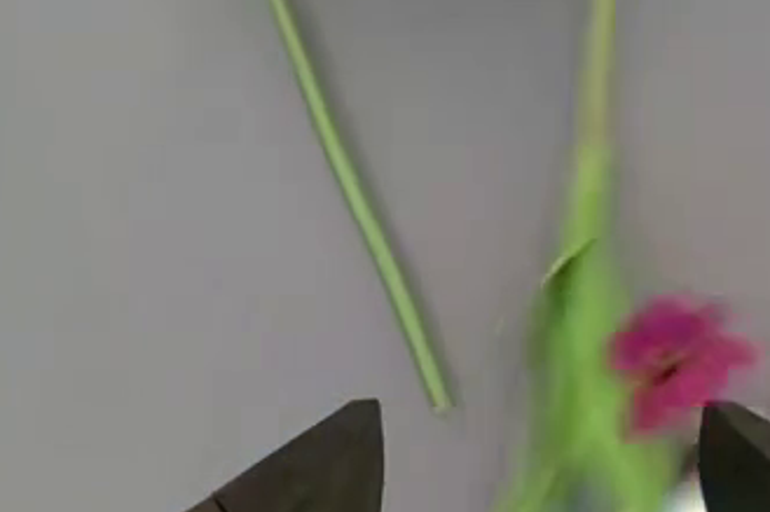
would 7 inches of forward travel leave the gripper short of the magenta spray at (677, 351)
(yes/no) no
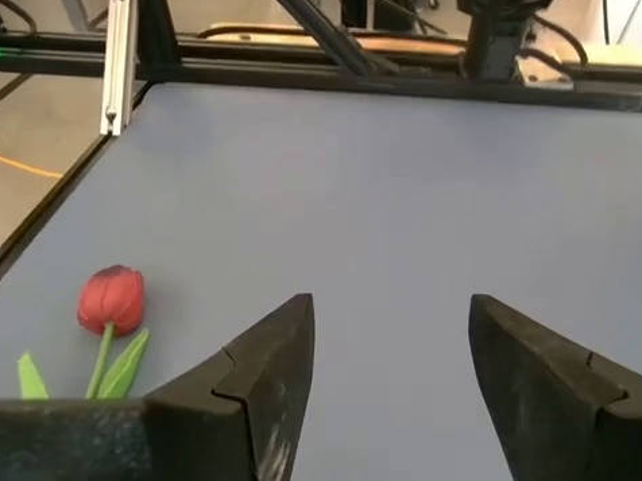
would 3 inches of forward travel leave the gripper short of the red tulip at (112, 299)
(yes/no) yes
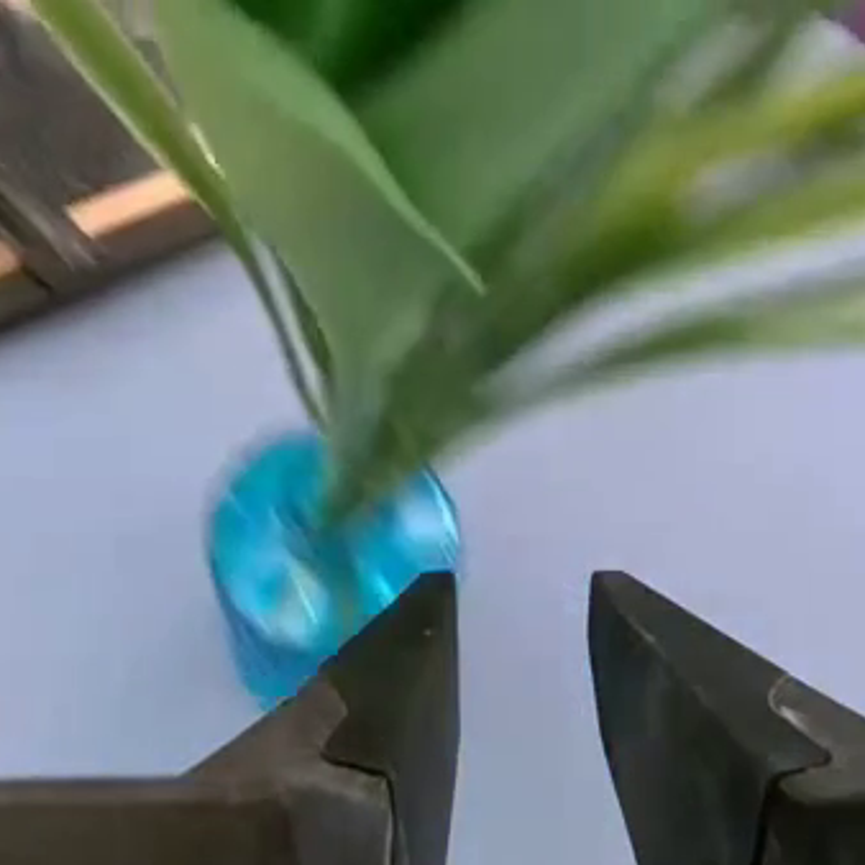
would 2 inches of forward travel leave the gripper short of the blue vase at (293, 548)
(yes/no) yes
